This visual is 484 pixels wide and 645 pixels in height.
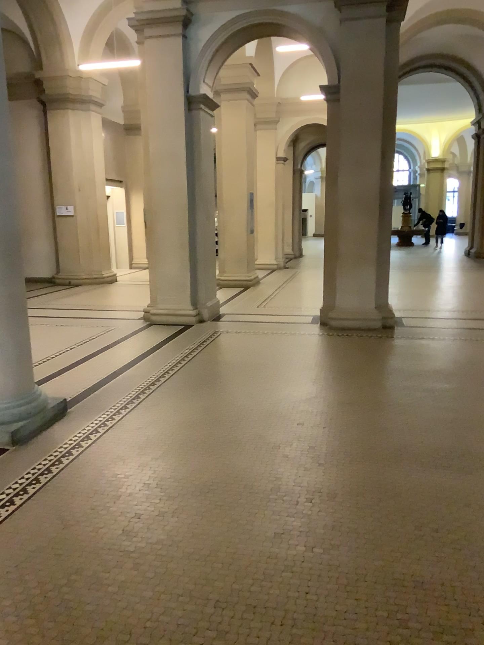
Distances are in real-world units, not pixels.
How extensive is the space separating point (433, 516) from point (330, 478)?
0.62 meters

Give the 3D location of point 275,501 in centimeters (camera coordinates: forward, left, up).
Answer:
(290, -18, -101)

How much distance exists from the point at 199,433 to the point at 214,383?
1.07 metres

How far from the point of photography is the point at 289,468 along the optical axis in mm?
3275

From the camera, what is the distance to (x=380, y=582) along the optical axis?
7.43ft

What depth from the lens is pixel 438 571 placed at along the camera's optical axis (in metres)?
2.32

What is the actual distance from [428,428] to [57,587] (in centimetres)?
267

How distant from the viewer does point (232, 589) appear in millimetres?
2225

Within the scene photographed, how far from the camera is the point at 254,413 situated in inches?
164

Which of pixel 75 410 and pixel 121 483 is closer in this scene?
pixel 121 483

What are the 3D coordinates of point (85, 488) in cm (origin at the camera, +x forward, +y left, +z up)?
(306, 89, -99)

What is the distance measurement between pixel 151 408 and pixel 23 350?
107 cm

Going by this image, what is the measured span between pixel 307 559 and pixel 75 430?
211cm

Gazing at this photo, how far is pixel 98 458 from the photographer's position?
11.3 feet

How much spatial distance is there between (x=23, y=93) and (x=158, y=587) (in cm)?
369

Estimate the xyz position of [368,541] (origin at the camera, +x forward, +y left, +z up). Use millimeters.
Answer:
(2533, -602, -1073)

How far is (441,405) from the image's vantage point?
4.25 metres

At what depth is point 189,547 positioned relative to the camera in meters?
2.51

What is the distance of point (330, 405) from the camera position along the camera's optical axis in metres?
4.30
